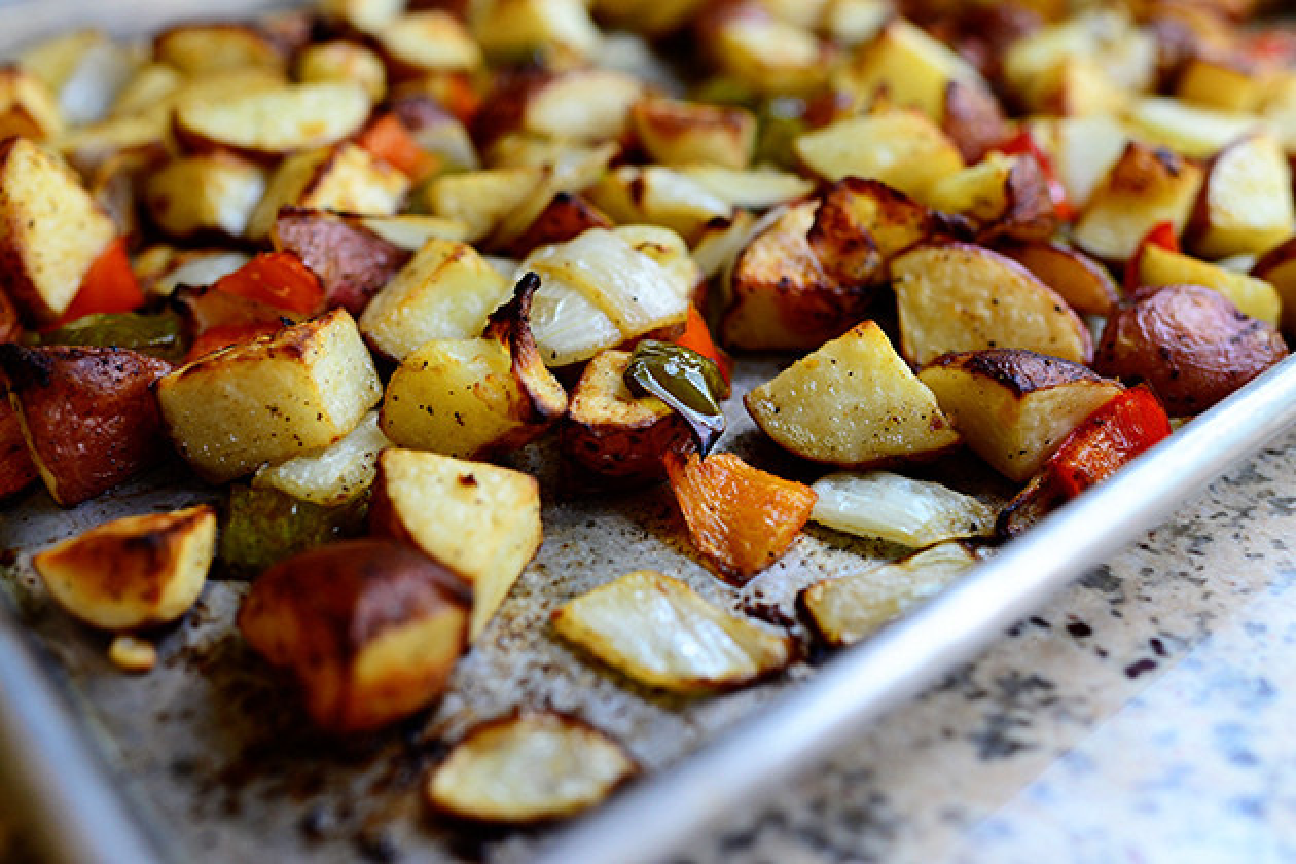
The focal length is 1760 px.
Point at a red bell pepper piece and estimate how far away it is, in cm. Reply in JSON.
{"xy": [1107, 441], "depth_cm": 25.9}
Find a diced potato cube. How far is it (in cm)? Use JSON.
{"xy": [270, 398], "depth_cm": 25.2}
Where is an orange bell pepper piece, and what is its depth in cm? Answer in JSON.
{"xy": [737, 511], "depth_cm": 25.4}
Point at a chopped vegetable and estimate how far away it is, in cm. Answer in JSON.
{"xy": [669, 634], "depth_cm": 23.1}
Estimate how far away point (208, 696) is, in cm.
22.4
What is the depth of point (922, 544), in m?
0.251
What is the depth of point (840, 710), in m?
0.203
